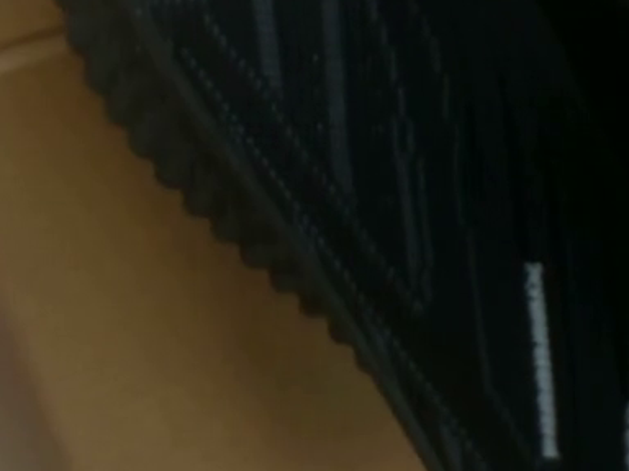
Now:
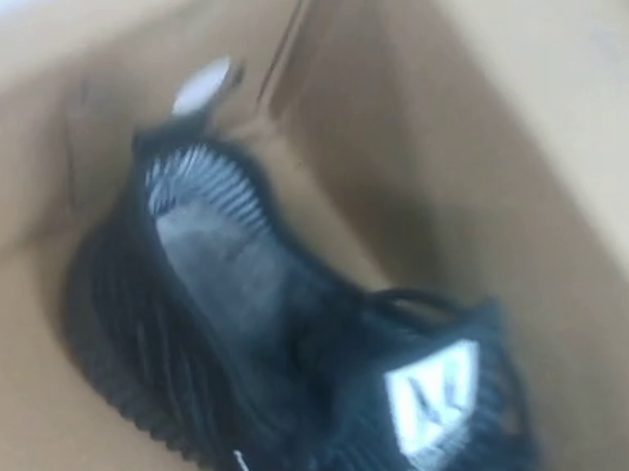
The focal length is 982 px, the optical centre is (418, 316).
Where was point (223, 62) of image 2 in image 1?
out of view
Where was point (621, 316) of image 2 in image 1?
out of view
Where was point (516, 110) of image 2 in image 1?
out of view
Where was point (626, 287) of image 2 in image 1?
out of view
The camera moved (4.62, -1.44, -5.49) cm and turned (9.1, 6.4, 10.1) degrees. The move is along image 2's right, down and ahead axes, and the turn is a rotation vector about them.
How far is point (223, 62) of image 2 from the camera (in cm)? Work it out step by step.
In image 1: out of view, so can't triangulate
Depth by eye ≈ 29.8 cm
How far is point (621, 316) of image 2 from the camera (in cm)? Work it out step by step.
In image 1: out of view, so can't triangulate
Depth by eye ≈ 29.0 cm
